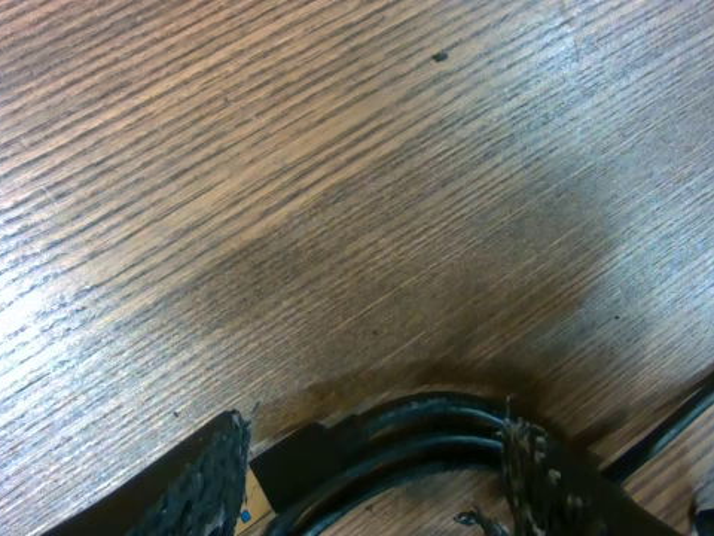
Find the black connector. Give the pixel, then the depth in centimeters.
column 296, row 462, 12.8 centimetres
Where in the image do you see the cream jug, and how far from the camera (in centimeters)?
I can't tell, because I don't see any cream jug.
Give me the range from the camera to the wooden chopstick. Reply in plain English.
This photo doesn't show any wooden chopstick.
